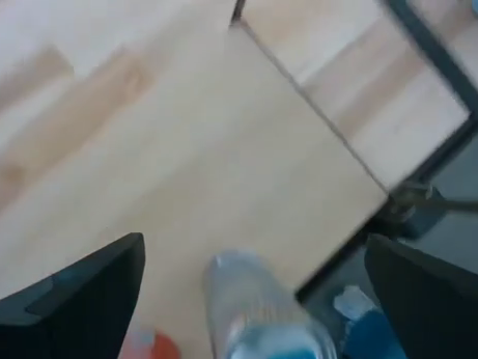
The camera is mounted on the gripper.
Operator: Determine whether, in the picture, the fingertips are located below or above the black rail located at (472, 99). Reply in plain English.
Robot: In the picture, the fingertips are below the black rail located at (472, 99).
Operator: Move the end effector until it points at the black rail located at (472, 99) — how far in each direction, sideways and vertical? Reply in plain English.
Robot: 101 mm to the right and 43 mm up, then it's aligned.
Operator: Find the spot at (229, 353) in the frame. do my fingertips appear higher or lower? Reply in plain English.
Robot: In the frame, the fingertips appear higher than the spot at (229, 353).
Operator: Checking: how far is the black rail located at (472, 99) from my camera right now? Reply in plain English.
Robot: Maybe 150 mm.
